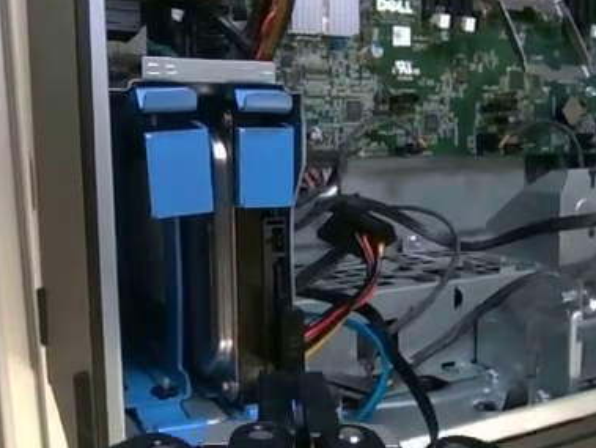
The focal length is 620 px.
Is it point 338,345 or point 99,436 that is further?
point 338,345

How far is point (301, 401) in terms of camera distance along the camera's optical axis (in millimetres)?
147

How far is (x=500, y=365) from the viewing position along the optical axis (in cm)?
31.7

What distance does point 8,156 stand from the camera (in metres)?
0.315

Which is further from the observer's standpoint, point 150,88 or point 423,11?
point 423,11

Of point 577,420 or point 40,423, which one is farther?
point 40,423

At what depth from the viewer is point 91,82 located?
164 millimetres

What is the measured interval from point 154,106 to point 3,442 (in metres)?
0.244

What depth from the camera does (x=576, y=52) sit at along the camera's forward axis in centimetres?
45.7

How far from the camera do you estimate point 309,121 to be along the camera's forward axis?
366 millimetres

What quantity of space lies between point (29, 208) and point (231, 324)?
16.9cm

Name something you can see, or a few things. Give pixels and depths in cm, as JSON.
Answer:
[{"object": "disk", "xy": [219, 305], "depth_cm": 21.1}]

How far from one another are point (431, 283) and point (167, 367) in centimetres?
14.3

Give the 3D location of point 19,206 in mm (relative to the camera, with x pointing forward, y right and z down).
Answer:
(320, -148, -9)

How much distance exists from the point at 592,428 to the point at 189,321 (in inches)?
6.93

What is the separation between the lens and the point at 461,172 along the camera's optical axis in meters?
0.438

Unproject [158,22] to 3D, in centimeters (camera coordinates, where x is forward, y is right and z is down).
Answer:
(29.3, -6.7, -9.7)

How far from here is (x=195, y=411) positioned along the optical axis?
0.214 m
